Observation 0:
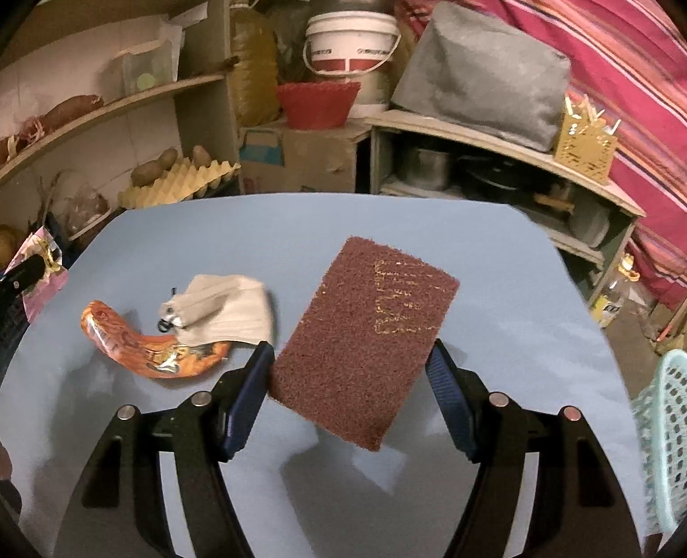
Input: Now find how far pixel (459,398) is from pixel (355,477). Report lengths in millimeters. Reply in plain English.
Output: Best guess: 100 millimeters.
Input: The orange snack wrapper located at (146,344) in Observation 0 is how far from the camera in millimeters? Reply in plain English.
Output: 187 millimeters, roughly.
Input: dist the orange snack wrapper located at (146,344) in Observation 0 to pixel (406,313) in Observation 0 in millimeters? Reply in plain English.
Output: Roughly 213 millimeters.
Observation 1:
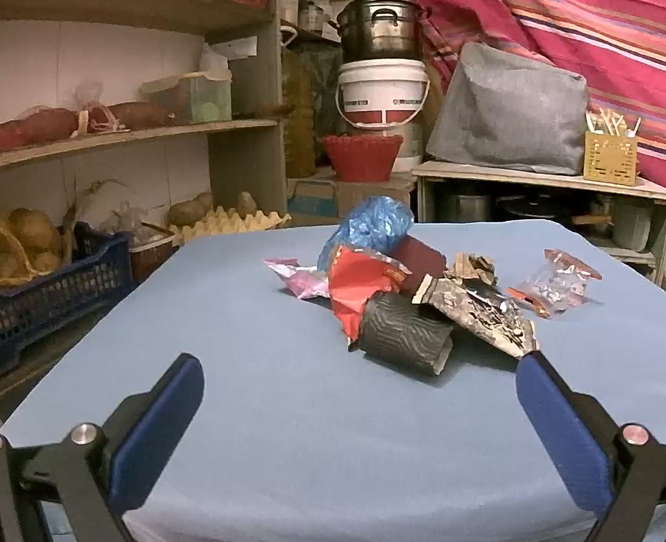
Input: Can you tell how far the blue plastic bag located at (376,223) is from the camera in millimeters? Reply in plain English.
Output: I'd estimate 385 millimeters.
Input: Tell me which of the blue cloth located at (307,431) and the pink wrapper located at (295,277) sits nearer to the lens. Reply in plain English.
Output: I'd say the blue cloth.
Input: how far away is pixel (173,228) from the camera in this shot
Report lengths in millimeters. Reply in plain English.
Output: It's 944 millimeters away.
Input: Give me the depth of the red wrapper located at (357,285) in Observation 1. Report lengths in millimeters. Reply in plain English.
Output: 357 millimeters, roughly.
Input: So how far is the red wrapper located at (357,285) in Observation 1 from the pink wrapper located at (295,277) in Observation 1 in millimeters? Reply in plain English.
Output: I'd say 115 millimeters.
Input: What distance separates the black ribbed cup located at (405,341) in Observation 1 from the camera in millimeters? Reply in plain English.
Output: Looks like 297 millimeters.
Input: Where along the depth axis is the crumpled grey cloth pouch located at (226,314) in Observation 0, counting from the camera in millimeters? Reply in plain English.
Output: About 202 millimeters from the camera.
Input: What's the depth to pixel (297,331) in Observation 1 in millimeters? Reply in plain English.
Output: Maybe 387 millimeters.
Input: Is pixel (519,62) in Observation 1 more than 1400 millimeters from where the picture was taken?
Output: No
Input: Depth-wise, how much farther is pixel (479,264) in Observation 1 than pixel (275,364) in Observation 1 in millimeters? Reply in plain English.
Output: Pixel (479,264) in Observation 1 sits 83 millimeters further back.
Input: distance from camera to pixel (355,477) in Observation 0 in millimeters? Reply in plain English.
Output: That's 131 millimeters.
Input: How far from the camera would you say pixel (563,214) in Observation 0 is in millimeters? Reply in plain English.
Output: Its depth is about 642 millimeters.
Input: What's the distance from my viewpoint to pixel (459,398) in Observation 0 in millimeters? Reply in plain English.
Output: Roughly 77 millimeters.
